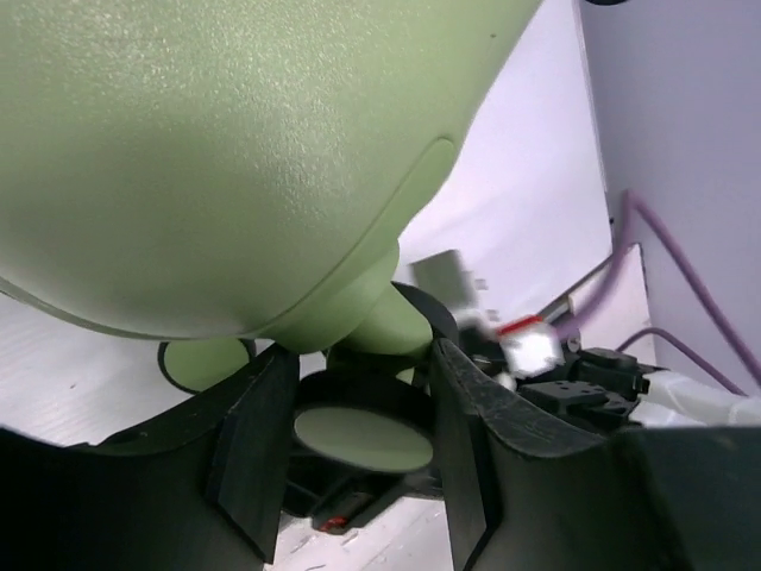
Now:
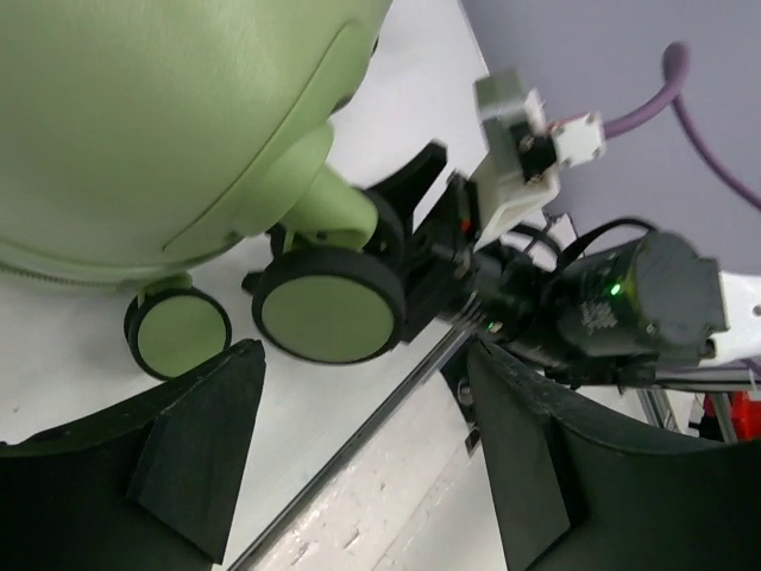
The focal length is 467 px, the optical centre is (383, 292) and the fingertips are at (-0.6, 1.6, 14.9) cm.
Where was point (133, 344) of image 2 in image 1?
[162, 366]
